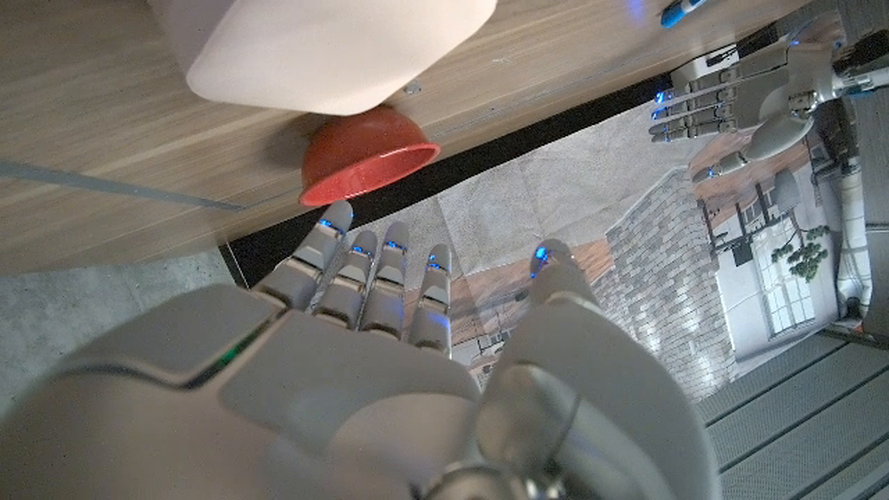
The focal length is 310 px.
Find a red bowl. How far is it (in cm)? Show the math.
Location: (371, 147)
Endpoints: (302, 171), (422, 131)
Apparent span = √((422 - 302)² + (171 - 131)²) = 126 px
Physical span ≈ 12.0 cm
Depth = focal length · physical span / apparent span = 310 · 12.0 / 126 = 29.5 cm
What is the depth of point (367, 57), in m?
0.126
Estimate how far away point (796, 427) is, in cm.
141.8
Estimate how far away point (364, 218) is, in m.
0.711
